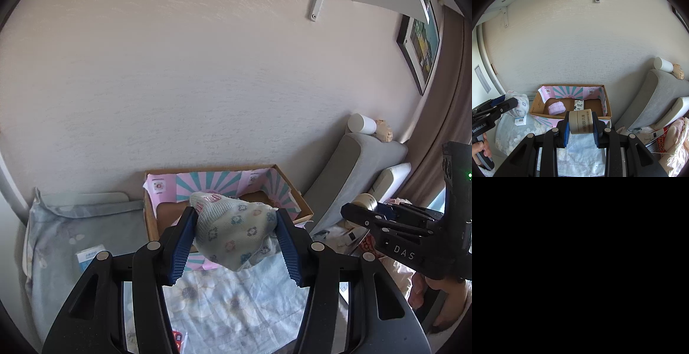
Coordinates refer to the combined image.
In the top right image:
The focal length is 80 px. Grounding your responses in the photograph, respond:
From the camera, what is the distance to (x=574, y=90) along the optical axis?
406mm

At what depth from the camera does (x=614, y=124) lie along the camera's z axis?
2.345 ft

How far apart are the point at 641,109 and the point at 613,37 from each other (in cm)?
37.1

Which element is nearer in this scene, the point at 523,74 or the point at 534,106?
the point at 534,106

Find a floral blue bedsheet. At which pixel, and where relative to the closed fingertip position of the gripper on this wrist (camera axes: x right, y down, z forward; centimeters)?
(516, 135), offset (-32.9, 18.0, 16.3)

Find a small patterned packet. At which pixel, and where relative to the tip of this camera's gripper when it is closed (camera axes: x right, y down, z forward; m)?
(578, 105), offset (-0.008, 0.023, 0.270)

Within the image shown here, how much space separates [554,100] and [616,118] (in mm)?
520

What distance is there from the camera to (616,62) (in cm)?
31.4

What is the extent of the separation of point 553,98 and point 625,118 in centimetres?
50.6

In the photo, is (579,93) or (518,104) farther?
(579,93)

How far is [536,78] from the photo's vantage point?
0.379m

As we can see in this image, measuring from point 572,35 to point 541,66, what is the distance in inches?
7.37

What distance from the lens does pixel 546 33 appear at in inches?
9.08

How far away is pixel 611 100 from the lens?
1.589ft

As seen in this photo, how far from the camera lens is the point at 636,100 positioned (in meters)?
0.398

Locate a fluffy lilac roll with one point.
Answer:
(556, 108)

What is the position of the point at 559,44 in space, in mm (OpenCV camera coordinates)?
(-80, -180, 264)

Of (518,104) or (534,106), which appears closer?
(518,104)

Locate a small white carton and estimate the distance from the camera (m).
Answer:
(520, 120), 0.331 m

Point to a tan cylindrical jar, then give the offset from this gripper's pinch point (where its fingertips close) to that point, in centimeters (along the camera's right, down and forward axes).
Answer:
(581,122), offset (0.0, -0.1, -3.4)

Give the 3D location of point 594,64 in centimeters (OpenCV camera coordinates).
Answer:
(5.6, -11.6, 32.7)

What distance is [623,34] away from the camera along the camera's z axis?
8.82 inches

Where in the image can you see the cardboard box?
(569, 108)
